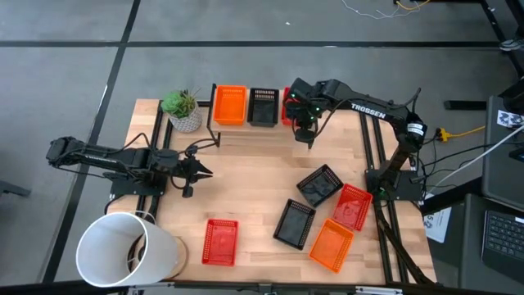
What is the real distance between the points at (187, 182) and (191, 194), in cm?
5.3
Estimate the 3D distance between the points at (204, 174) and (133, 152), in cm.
24.3
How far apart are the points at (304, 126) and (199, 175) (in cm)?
39.9
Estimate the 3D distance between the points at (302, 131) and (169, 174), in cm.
46.0
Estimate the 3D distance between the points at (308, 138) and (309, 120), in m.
0.060
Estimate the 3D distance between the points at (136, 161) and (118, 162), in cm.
6.1
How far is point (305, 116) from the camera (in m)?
0.849
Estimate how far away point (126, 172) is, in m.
0.900
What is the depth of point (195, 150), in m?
0.916
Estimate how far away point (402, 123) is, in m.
0.667
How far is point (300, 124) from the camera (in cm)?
88.0
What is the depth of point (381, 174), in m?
0.914
